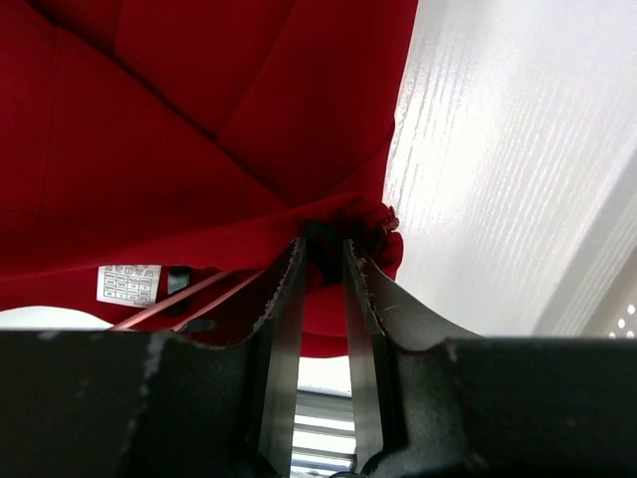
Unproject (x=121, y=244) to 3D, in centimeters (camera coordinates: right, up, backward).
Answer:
(-10.3, -0.2, -19.9)

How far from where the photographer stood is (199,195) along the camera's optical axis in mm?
209

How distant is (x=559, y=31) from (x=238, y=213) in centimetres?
19.1

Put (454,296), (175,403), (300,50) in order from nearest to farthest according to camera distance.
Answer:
(175,403) < (300,50) < (454,296)

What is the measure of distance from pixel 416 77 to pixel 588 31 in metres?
0.088

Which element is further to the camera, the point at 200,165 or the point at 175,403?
the point at 200,165

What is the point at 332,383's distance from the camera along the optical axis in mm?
285

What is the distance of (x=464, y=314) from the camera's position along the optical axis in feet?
0.847

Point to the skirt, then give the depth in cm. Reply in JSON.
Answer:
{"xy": [199, 129], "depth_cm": 20.2}

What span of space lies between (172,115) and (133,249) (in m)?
0.071

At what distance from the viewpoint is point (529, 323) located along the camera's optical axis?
259 mm

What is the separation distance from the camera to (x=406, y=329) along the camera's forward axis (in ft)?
0.258

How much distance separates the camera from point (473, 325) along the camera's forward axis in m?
0.261

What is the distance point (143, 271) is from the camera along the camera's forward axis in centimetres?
22.7

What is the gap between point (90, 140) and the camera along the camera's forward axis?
20.4cm

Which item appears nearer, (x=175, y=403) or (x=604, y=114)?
(x=175, y=403)

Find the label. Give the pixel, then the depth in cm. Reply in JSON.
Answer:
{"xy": [129, 284], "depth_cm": 22.1}

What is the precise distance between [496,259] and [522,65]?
111 mm

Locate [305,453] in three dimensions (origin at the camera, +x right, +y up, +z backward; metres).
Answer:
(-0.015, -0.171, -0.311)
